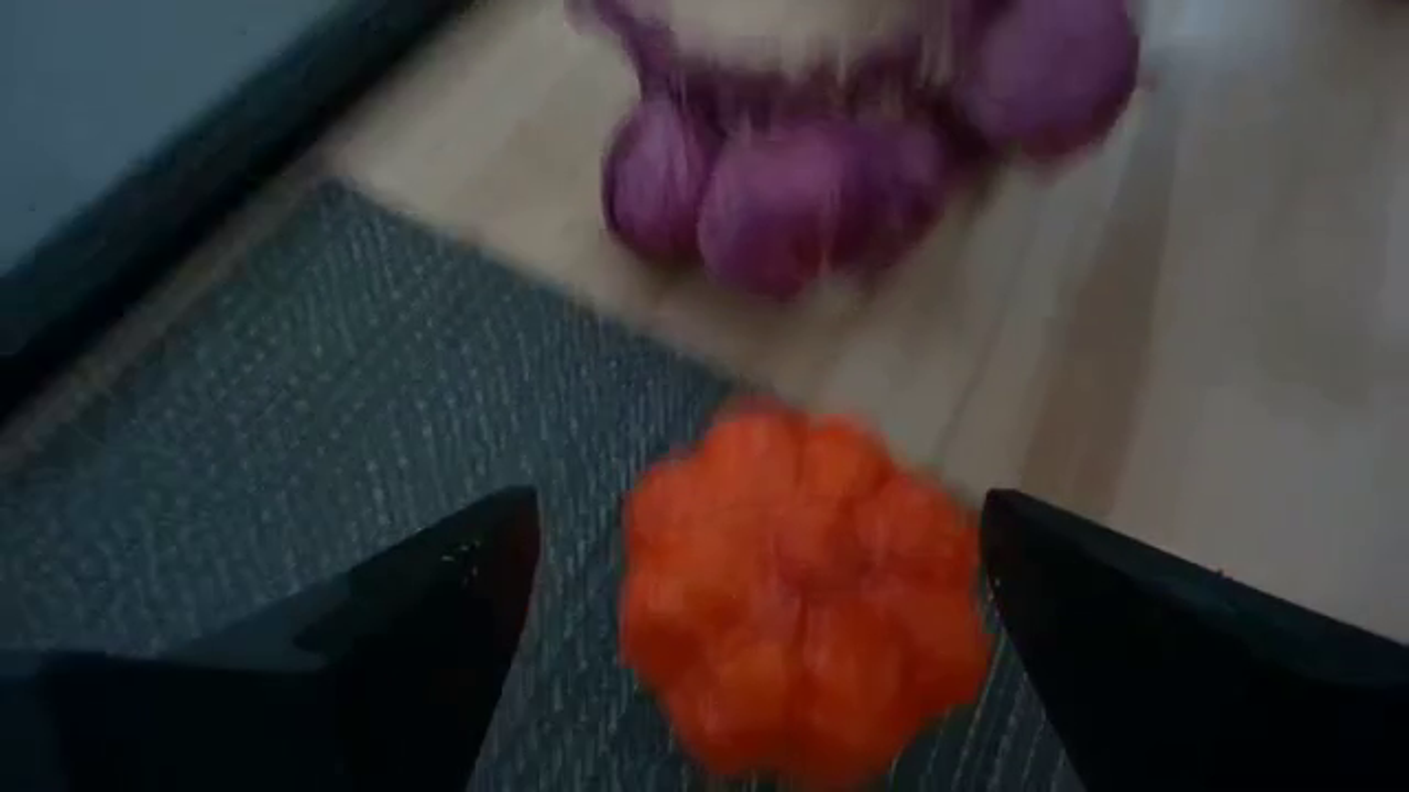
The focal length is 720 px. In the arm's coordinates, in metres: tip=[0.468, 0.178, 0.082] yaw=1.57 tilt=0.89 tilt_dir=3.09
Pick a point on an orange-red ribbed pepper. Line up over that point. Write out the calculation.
Orange-red ribbed pepper: pixel (798, 595)
Spot straight below the gripper: (755, 579)
Error right in the image ≈ 0.008 m
Error up in the image ≈ -0.003 m
Image right, in the arm's axes = (cos(yaw), sin(yaw)) = (cos(1.57), sin(1.57)) = (0.001, 1.000)
Image up, in the arm's axes = (-sin(yaw), cos(yaw)) = (-1.000, 0.001)
Move = error right × image right + error up × image up = 0.008 × (0.001, 1.000) + (-0.003) × (-1.000, 0.001) = (0.003, 0.008) m
Target = tip + move = (0.468, 0.178) + (0.003, 0.008) = (0.471, 0.186) m
Distance to move = √(0.003² + 0.008²) = 0.009 m
Lined up to begin with (within 0.02 m)? 0.009 < 0.02, so yes
